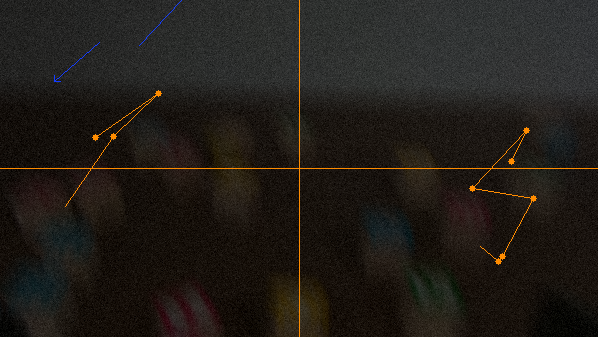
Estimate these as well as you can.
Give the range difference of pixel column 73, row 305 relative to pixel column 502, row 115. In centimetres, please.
Roughly -30.5 centimeters.
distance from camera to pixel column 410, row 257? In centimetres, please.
Roughly 37.6 centimeters.
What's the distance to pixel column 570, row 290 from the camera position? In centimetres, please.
Roughly 35.7 centimeters.
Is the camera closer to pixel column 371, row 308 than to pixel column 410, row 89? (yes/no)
Yes.
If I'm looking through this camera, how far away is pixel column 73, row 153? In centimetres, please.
Roughly 49.1 centimeters.
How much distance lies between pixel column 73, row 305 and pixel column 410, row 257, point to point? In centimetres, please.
Roughly 24.5 centimeters.
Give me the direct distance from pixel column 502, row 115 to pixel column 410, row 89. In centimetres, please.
Roughly 11.6 centimeters.
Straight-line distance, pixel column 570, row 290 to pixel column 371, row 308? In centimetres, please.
Roughly 14.7 centimeters.
